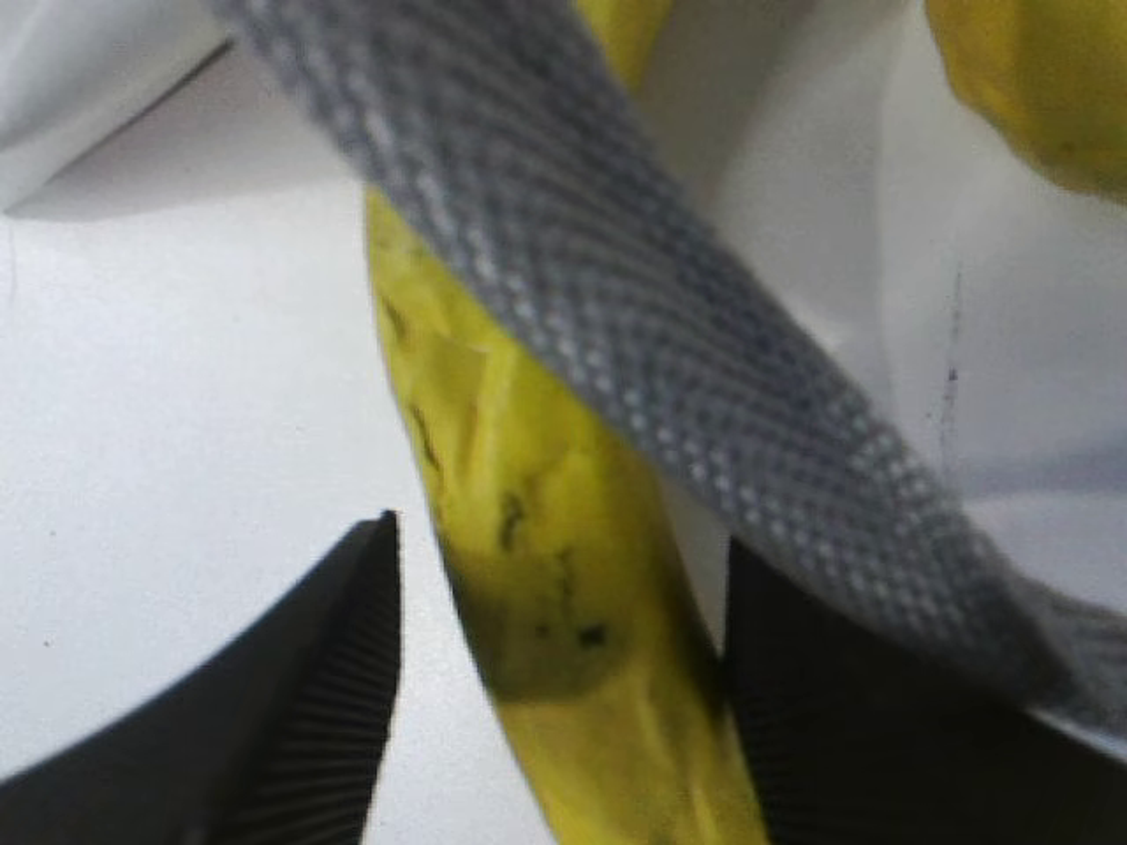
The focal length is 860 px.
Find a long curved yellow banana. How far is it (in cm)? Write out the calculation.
Position in the image: (585, 632)
Endpoints: (444, 559), (658, 487)
Apparent size = √((658 − 444)² + (559 − 487)²) = 226 px
Physical size ≈ 2.8 cm
Depth = focal length × physical size ÷ apparent size = 860 × 2.8 ÷ 226 = 10.7 cm
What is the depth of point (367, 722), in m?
0.100
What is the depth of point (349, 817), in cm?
9.5
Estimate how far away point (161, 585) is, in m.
0.179
